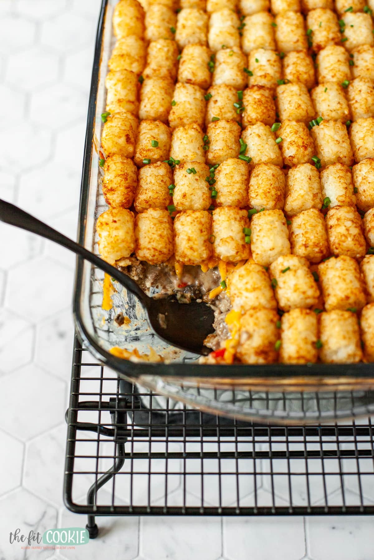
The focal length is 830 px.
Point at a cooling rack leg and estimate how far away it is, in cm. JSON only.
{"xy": [99, 484], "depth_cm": 48.8}
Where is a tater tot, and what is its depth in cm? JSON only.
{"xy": [341, 283], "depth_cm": 44.1}
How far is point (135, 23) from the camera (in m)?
0.55
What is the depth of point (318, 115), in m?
0.51
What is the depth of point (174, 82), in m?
0.54
